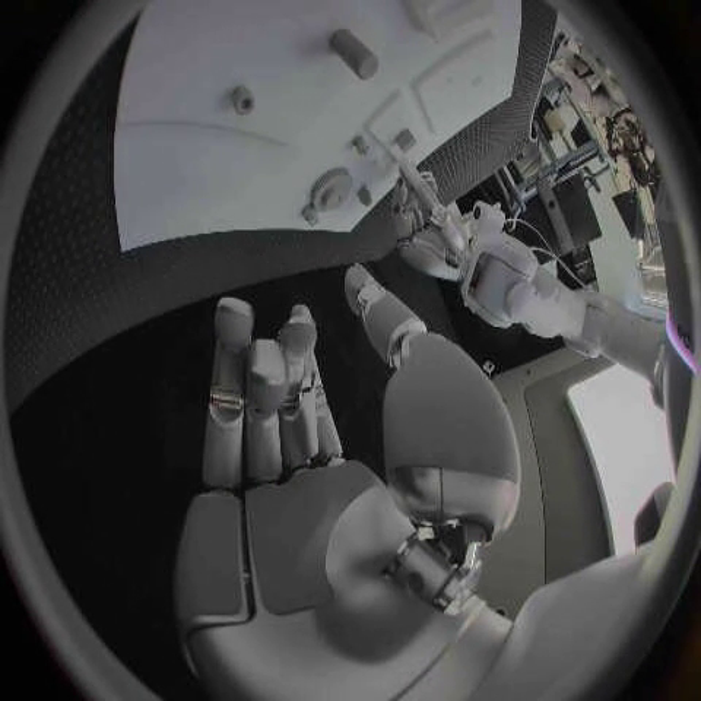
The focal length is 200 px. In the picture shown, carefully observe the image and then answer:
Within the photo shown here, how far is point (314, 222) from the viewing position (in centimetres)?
25.3

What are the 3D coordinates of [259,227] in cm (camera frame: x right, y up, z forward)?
(-11.3, 12.9, 22.6)

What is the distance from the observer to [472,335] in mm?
2360

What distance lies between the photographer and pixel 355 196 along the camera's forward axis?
0.288 metres

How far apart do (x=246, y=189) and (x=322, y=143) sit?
0.286ft

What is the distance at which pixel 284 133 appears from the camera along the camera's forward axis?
12.1cm

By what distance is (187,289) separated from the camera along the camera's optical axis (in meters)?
0.229

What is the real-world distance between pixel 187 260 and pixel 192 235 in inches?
1.41

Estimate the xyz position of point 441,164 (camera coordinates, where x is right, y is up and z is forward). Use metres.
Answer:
(0.199, 0.304, 0.306)

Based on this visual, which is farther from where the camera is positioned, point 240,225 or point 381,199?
point 381,199

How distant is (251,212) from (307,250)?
193 millimetres

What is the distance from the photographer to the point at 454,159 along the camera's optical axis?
0.303 meters

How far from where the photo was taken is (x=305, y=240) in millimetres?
341

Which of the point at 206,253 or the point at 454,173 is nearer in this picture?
the point at 206,253

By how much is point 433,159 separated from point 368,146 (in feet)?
0.583

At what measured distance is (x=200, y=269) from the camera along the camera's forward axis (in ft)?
0.714

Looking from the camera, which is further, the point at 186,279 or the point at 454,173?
the point at 454,173

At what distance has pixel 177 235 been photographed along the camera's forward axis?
14.5cm

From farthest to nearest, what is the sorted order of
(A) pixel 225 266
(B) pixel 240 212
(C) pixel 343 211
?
(C) pixel 343 211 > (A) pixel 225 266 > (B) pixel 240 212

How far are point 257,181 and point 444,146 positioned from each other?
1.045ft

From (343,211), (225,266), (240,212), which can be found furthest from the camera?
(343,211)

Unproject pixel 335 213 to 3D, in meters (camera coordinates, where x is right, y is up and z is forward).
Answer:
(-0.016, 0.186, 0.306)

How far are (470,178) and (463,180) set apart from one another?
41mm
